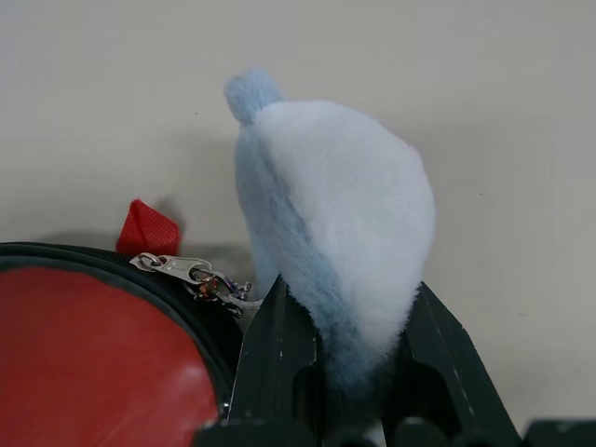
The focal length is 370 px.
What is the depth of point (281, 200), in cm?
6.8
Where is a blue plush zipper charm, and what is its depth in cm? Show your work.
Location: (335, 234)
Edges: (314, 101), (381, 400)
Span in the image = √((381 − 314)² + (400 − 101)²) = 306 px
Real span ≈ 5.7 cm
Distance = focal length × real span ÷ span in the image = 370 × 5.7 ÷ 306 = 6.9 cm
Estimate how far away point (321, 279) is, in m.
0.06
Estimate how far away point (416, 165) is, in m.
0.07
